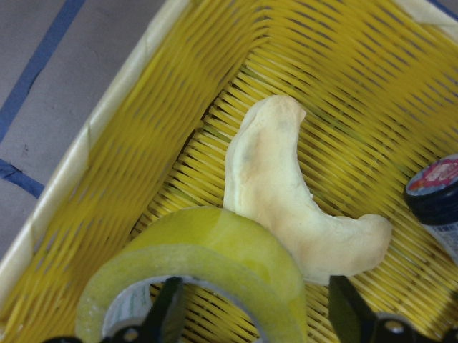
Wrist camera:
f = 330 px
To bring the wicker basket near (371, 73) to the tape, should the robot move it toward the left or the right side of the image?
left
Considering only the image's vertical axis, to reach the wicker basket near (371, 73), which way does the tape need to move?
up
Would the fingertips overshoot the level of the wicker basket near (371, 73) were the gripper moved 2.6cm forward along its axis? Write 1 for yes and 0 for no.
0
